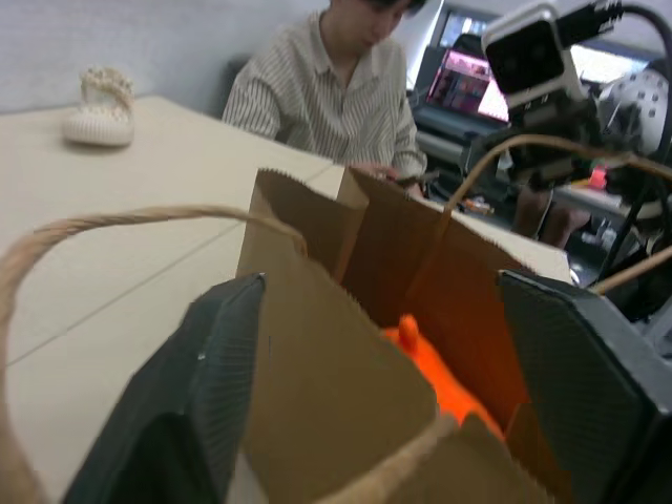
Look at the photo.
Question: Which is the more distant of the surface at (121, 305) and the surface at (532, 118)?
Answer: surface at (121, 305)

Question: How far would I have to move to get from the surface at (97, 134) to the surface at (532, 118) in a straight line? Report lengths in centimeters.
Answer: 53.6

Question: Give me the depth of the surface at (163, 257). Report lengths in centimeters.
Answer: 40.0

Question: What's the distance from my viewpoint to the surface at (292, 47)? Report lengths in centimeters.
Answer: 101.4

Question: Next: depth of the surface at (495, 43) minus depth of the surface at (324, 202). Report lengths in centimeters.
Answer: 5.0

